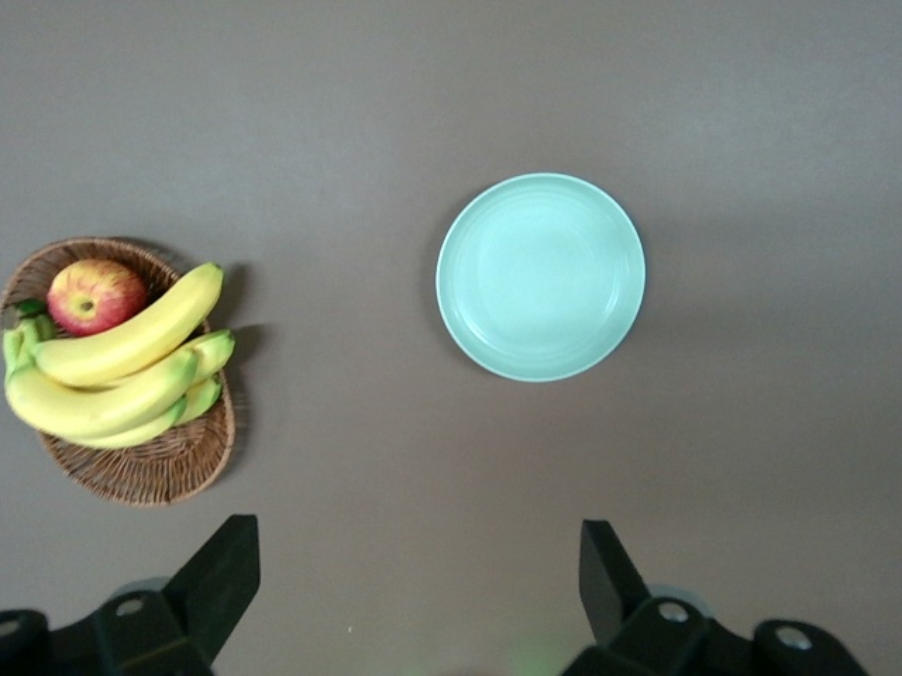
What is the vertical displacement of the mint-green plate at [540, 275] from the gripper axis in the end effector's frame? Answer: Up: 97 mm
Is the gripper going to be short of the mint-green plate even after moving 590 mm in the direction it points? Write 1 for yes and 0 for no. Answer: 0
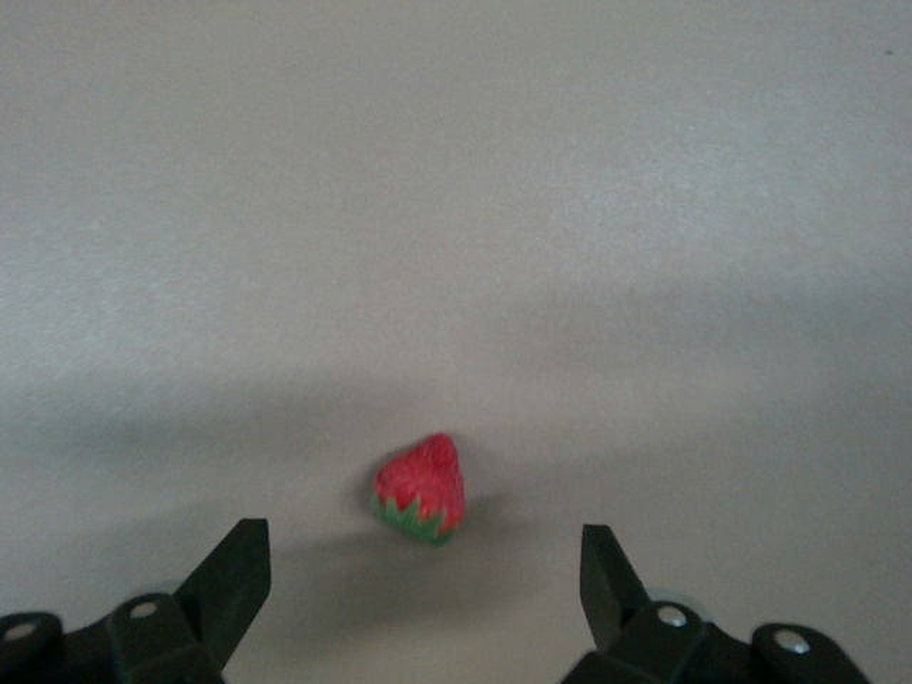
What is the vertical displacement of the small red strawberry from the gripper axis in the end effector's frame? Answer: Up: 12 mm
